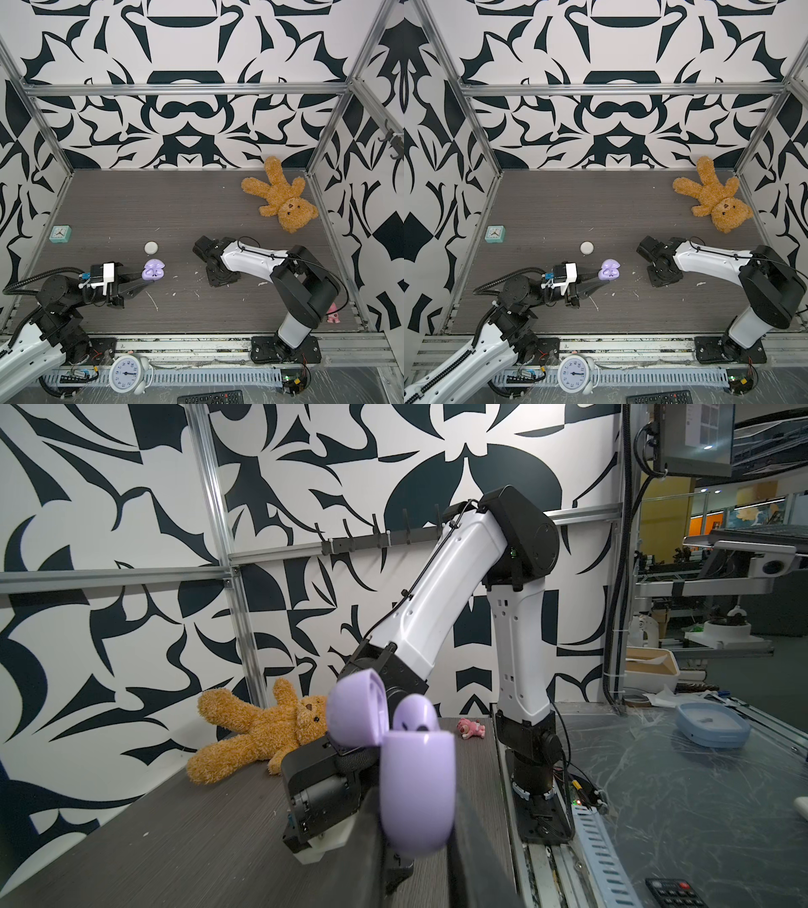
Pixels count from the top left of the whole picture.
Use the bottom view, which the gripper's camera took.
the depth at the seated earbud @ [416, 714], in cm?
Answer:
7.3 centimeters
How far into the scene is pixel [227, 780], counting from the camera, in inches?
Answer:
23.2 inches
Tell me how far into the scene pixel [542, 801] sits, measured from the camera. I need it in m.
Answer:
0.446 meters
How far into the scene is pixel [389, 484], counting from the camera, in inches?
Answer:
27.7 inches
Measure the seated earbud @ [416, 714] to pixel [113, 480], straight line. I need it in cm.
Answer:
85.6 centimeters
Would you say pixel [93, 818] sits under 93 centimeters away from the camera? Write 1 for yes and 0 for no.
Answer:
1
